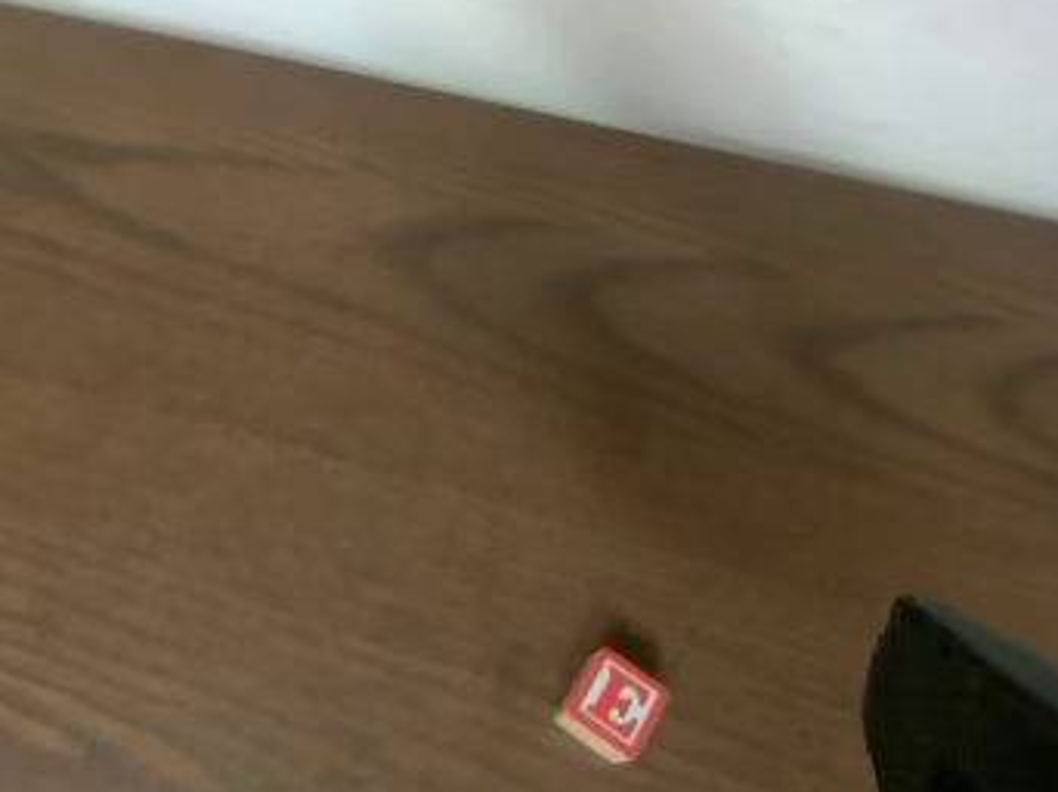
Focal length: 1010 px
the red-faced cube span across	3.2 cm
the red-faced cube depth value	37.6 cm
